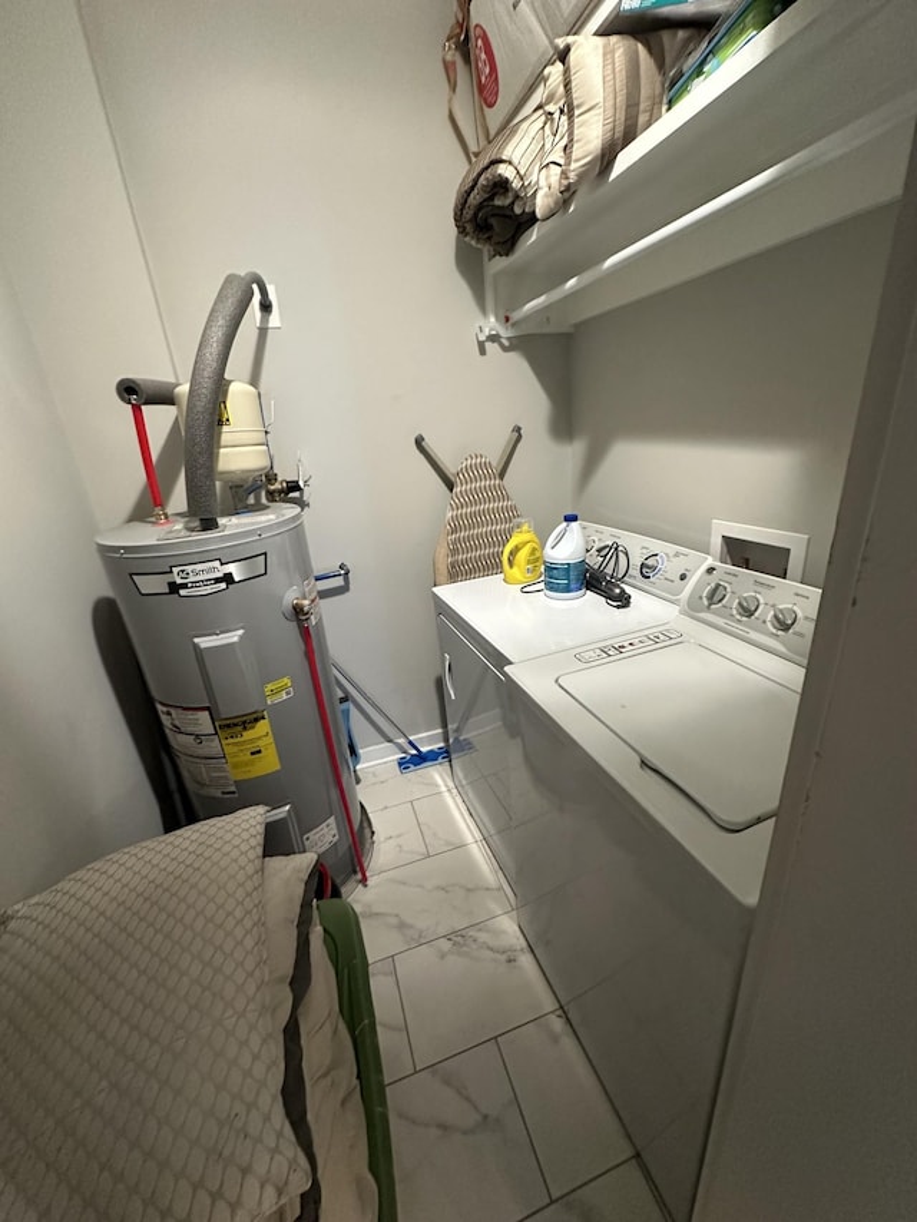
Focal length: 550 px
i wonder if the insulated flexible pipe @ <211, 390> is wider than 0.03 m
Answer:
Yes.
